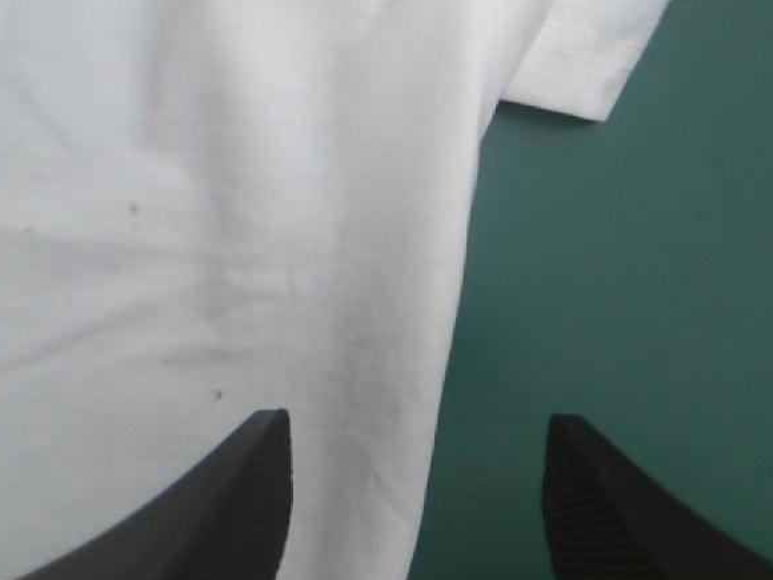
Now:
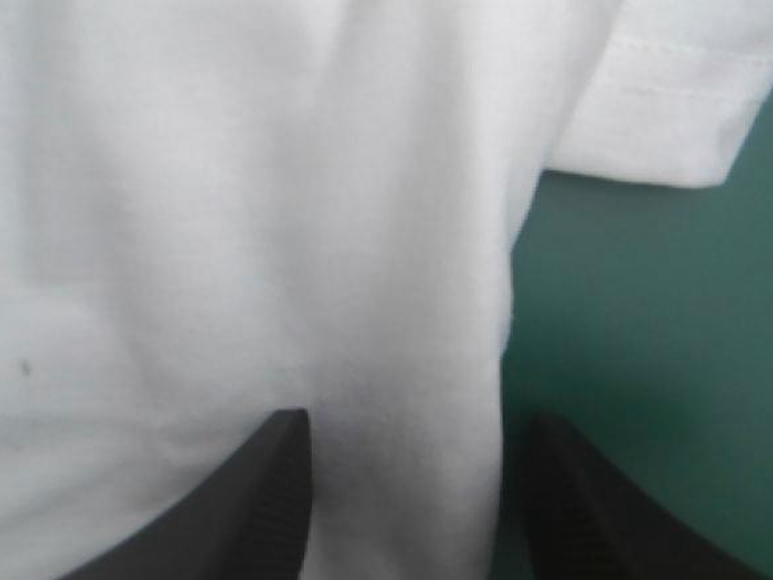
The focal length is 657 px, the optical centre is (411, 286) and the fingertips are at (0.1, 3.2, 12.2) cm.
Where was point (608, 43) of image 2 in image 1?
[543, 23]
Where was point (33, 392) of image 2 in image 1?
[137, 228]
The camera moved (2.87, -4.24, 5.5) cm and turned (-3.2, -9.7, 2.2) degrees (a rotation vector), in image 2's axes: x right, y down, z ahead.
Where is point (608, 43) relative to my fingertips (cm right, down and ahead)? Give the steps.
Same point in image 1: (543, 23)
Lens distortion: small
Corrected for the turn = (543, 23) rotated by (3.2, 9.7, -2.2) degrees = (657, -43)
Parallax in y = -43 - 43 = -86 px
Pixels from centre = -43 - 286 = -329 px
Depth = (focal length * move down - pixels from centre * move ahead) / parallax = (657 * (-4.24) - (-329) * 5.5) / (-86) = (-2785.68 - (-1809.5)) / (-86) = -976.18 / (-86) = 11.4 cm
Right of the camera = (x - centre x) * depth / focal length = (608 - 411) * 11.4 / 657 = 3.4 cm
Down from the camera = (y - centre y) * depth / focal length = (43 - 286) * 11.4 / 657 = -4.2 cm
From the fingertips = (right, down, depth) - fingertips = (3.4, -4.2, 11.4) - (0.1, 3.2, 12.2) = (3.3, -7.4, -0.8) cm
Between the fingers? no
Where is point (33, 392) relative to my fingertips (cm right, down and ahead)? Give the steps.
Same point in image 1: (137, 228)
Lens distortion: small
Corrected for the turn = (137, 228) rotated by (3.2, 9.7, -2.2) degrees = (256, 203)
Parallax in x = 256 - 33 = 223 px
Pixels from centre = 256 - 411 = -155 px
Depth = (focal length * move right - pixels from centre * move ahead) / parallax = (657 * 2.87 - (-155) * 5.5) / 223 = (1885.59 - (-852.5)) / 223 = 2738.09 / 223 = 12.3 cm
Right of the camera = (x - centre x) * depth / focal length = (33 - 411) * 12.3 / 657 = -7.1 cm
Down from the camera = (y - centre y) * depth / focal length = (392 - 286) * 12.3 / 657 = 2.0 cm
From the fingertips = (right, down, depth) - fingertips = (-7.1, 2.0, 12.3) - (0.1, 3.2, 12.2) = (-7.2, -1.2, 0.1) cm
Between the fingers? no
